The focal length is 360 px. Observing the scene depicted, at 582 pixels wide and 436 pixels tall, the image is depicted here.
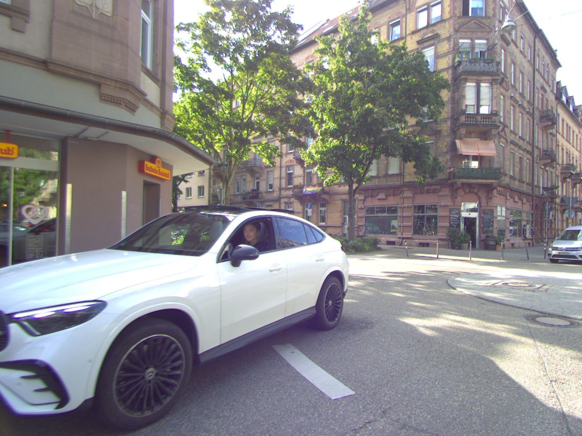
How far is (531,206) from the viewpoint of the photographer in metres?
31.2

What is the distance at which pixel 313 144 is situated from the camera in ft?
78.0

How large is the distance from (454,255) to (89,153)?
16.9m

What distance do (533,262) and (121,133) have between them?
15.9m

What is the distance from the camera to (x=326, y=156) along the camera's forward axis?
2499 cm

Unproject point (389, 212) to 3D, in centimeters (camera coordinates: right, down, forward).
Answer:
(772, -40, 2772)

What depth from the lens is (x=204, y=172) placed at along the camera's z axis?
4942 centimetres

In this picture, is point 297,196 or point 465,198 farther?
point 297,196

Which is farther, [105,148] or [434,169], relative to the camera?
[434,169]

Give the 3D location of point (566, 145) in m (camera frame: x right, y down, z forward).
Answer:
(35.03, -8.85, 43.62)

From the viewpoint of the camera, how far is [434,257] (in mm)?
17302

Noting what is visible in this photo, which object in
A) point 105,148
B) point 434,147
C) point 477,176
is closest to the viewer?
point 105,148

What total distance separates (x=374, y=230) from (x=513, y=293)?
71.8ft

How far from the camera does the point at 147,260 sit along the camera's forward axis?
3135 millimetres

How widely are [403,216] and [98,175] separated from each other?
2270cm

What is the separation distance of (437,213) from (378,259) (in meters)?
11.6

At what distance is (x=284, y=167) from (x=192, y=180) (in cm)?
1986

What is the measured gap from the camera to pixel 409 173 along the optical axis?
26.4 metres

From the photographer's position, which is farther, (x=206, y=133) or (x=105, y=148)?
(x=206, y=133)

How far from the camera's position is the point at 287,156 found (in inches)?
1453

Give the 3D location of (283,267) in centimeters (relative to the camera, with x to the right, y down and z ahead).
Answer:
(-8, 55, 410)

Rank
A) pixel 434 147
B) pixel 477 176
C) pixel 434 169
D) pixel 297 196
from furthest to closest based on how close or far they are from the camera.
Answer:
1. pixel 297 196
2. pixel 434 147
3. pixel 477 176
4. pixel 434 169

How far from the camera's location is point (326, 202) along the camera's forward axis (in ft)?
108
